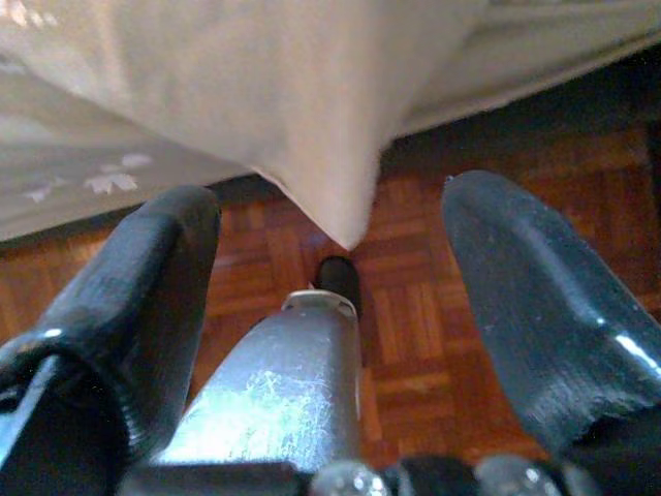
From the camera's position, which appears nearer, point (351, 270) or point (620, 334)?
point (620, 334)

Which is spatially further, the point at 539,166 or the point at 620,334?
the point at 539,166

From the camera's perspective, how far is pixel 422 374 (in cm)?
67.9

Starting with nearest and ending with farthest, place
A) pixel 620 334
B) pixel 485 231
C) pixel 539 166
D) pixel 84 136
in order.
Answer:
pixel 620 334 < pixel 485 231 < pixel 84 136 < pixel 539 166

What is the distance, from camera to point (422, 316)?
26.18 inches

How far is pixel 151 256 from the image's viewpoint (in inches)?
2.50

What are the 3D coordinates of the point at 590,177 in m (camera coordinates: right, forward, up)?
(0.393, 0.631, 0.100)

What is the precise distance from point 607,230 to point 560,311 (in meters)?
0.711

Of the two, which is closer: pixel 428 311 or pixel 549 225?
pixel 549 225

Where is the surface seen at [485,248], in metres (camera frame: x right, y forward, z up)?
(0.029, 0.078, -0.001)

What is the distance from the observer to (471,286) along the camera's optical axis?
0.084m

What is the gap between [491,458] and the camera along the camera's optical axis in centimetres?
5.1

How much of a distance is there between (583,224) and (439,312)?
25.9 centimetres

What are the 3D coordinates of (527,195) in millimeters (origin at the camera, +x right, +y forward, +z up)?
(35, 75, 8)

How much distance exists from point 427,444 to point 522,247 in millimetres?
731

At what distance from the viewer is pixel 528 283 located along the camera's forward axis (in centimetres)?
6.6

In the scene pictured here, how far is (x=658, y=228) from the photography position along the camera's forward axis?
0.647 metres

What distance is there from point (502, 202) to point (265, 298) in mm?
618

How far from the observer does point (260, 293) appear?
2.196ft

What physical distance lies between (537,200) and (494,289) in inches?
0.68

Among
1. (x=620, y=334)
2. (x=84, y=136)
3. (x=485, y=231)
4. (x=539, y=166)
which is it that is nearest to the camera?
(x=620, y=334)

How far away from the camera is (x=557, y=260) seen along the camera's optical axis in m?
0.062
